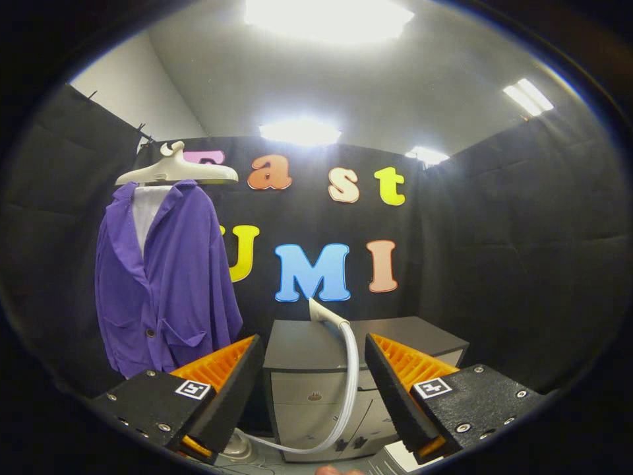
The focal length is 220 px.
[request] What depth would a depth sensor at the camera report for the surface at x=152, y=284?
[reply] 13.5in
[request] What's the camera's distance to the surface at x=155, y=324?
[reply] 12.6in
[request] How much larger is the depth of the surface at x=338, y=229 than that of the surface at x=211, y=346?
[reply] 26.7in
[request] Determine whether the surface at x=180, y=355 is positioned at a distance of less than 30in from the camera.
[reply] Yes
